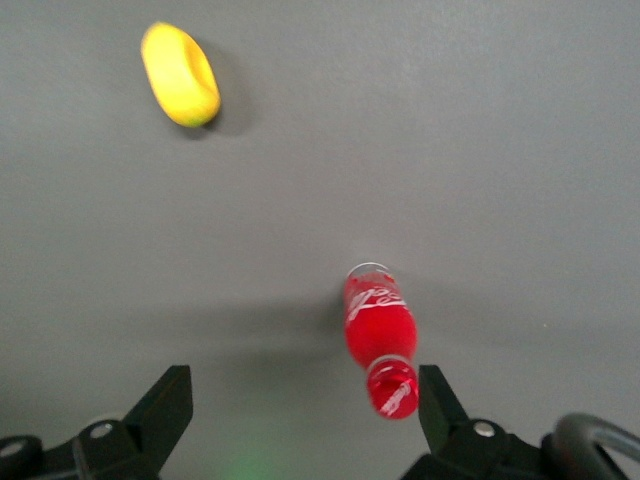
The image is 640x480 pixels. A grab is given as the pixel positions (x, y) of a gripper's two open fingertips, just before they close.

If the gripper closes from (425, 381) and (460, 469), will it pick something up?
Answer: No

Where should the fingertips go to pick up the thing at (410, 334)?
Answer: [[335, 390], [429, 331]]

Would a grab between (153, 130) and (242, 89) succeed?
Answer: Yes

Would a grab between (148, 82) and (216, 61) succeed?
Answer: Yes

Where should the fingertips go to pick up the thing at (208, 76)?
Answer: [[162, 115], [203, 36]]

